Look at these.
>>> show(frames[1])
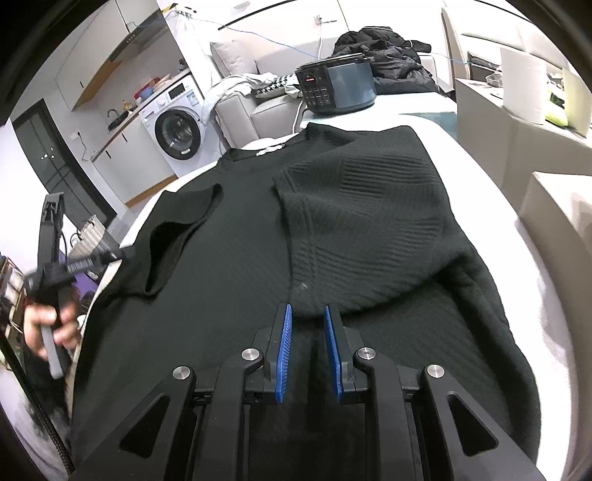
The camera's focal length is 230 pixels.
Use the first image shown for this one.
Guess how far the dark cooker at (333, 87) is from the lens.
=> 0.634 metres
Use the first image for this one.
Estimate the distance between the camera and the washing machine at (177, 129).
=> 1.601 metres
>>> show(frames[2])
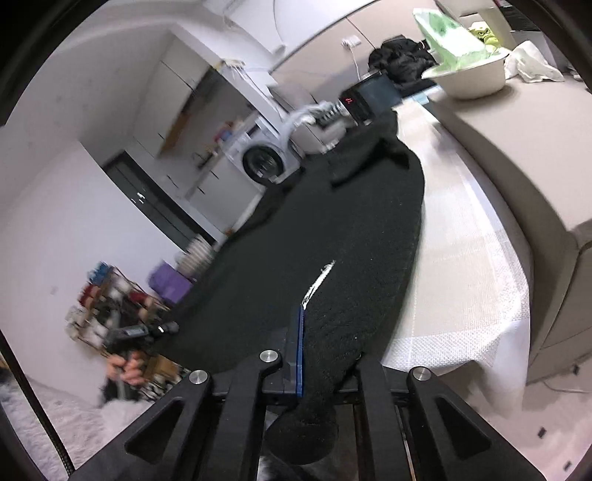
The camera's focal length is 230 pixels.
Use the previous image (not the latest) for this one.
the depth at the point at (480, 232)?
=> 0.158 metres
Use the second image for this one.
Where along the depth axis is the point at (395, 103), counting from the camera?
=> 0.860 metres
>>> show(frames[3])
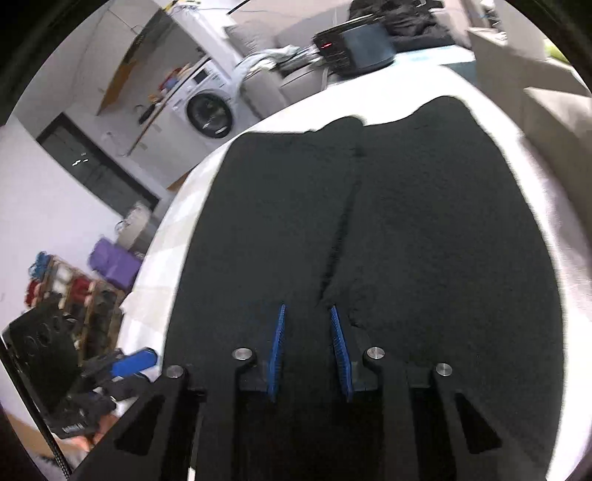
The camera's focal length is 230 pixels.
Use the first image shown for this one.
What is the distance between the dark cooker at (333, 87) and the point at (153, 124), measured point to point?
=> 1.886 metres
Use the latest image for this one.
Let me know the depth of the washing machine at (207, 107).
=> 1.566 metres
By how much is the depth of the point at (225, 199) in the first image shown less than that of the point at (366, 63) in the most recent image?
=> 0.253 metres
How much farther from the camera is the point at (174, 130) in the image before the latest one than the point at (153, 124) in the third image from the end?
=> 0.980 metres
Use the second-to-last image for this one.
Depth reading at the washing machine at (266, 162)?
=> 2.298 metres
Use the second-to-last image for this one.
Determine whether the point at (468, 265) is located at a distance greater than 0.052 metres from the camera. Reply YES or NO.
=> YES
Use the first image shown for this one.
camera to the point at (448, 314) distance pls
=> 0.133 metres
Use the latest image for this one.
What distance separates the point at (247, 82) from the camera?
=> 1.187 metres
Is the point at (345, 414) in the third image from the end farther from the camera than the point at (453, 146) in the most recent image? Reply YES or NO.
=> NO
